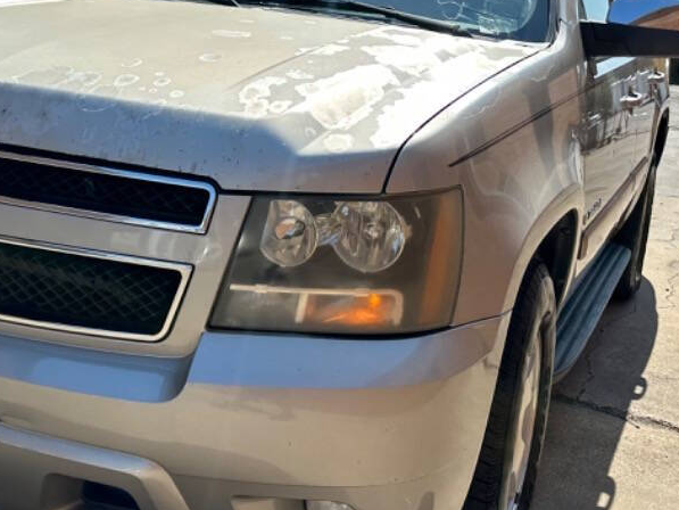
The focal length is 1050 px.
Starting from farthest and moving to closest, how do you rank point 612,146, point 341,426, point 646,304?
point 646,304
point 612,146
point 341,426

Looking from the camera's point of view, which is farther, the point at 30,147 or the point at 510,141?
the point at 510,141

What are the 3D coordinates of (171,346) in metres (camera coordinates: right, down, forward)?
(-0.31, 0.17, 1.95)

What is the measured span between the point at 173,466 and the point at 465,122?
2.92ft

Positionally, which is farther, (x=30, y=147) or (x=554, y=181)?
(x=554, y=181)

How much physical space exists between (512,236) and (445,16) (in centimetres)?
98

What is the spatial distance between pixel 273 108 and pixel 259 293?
36cm

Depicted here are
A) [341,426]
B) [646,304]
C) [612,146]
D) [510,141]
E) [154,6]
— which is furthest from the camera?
[646,304]

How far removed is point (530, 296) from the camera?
256 cm

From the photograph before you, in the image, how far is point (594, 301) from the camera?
4191 millimetres

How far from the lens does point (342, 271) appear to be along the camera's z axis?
77.8 inches

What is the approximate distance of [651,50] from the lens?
3195mm

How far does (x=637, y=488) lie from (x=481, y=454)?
4.39ft

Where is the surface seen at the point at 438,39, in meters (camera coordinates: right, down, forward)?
(0.26, -0.57, 2.77)

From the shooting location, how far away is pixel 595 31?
3234mm

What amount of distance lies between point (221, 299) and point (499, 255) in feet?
2.04

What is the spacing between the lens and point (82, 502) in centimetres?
209

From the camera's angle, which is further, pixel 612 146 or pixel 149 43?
pixel 612 146

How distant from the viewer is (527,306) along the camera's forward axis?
2546 millimetres

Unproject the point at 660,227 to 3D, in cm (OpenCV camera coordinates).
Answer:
(243, -23, 834)

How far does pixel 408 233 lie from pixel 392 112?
0.27 meters

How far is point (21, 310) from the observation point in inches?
78.9

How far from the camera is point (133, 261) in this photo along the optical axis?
1.93 m
